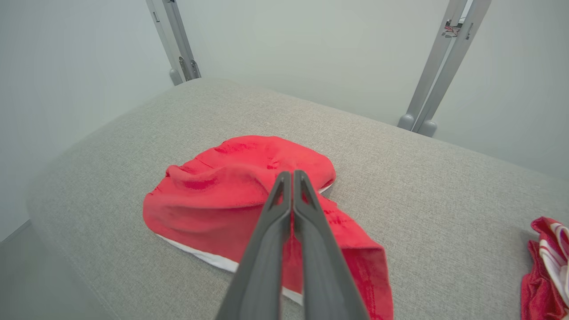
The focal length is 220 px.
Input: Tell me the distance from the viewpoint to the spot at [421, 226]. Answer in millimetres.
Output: 276 millimetres.
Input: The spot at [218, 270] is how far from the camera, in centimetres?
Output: 25.7 centimetres.
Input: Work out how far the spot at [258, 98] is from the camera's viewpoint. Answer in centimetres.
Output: 52.7 centimetres.
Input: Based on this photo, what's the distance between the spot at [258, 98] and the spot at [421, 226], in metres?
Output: 0.416 metres.
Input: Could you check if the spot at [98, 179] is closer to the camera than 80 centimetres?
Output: Yes.
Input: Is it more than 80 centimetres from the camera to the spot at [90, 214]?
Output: No.
